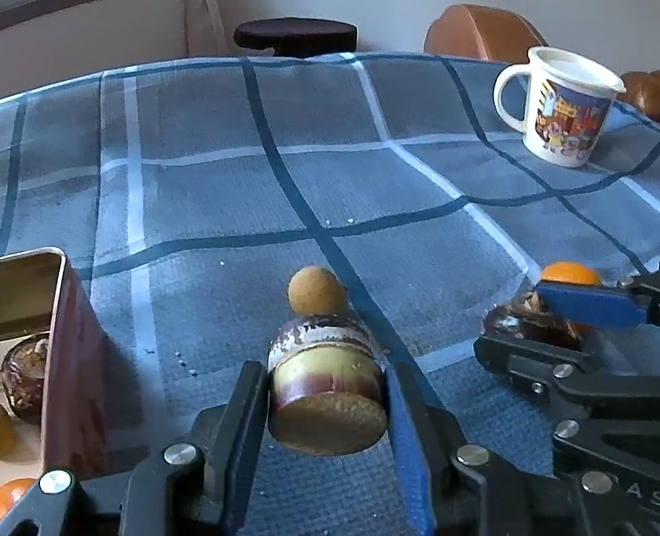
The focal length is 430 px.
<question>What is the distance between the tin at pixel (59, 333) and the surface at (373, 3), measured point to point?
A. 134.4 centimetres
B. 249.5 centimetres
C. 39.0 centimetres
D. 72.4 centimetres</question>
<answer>B</answer>
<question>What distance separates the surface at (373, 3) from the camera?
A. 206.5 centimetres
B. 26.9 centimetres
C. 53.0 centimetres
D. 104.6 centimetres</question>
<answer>A</answer>
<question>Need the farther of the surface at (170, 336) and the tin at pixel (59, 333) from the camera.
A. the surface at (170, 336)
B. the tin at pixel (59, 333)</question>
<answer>A</answer>
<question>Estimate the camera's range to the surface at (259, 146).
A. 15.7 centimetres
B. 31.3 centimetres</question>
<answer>B</answer>
